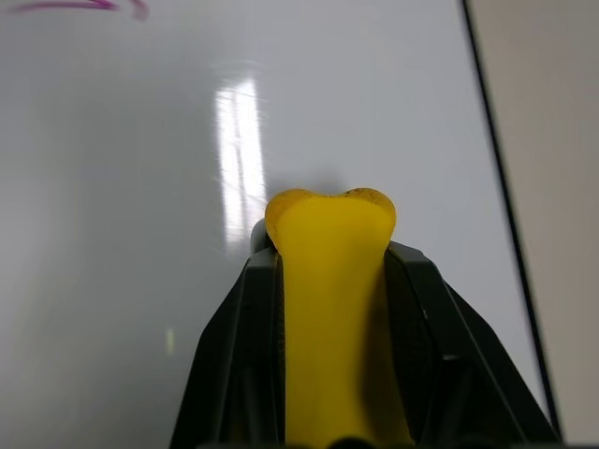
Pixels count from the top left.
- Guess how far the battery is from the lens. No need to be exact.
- I can't find the battery in this picture.
- At which pixel can you see a yellow eraser, and how far away, in centimeters?
- (332, 282), 9 cm
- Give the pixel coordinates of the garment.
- I can't find the garment in this picture.
